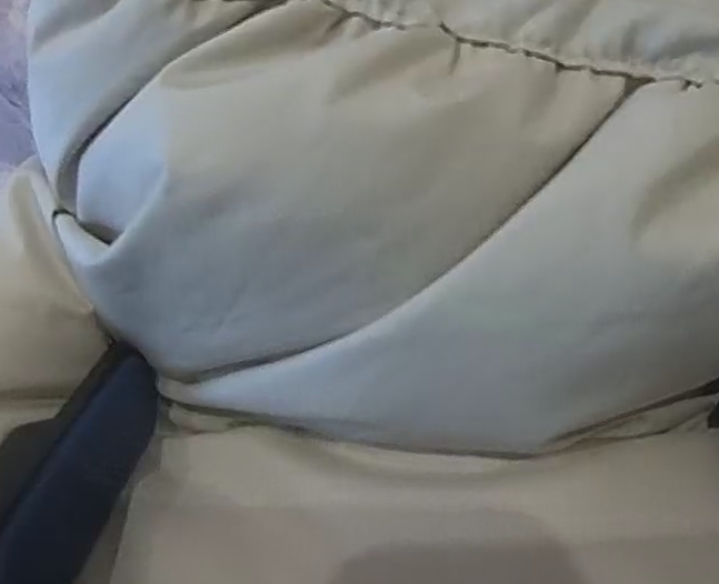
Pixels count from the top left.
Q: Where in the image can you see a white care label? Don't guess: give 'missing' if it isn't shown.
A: missing
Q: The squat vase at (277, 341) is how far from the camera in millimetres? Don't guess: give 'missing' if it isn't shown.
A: missing
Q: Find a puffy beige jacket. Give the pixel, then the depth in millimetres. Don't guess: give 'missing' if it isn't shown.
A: (471, 220), 90 mm
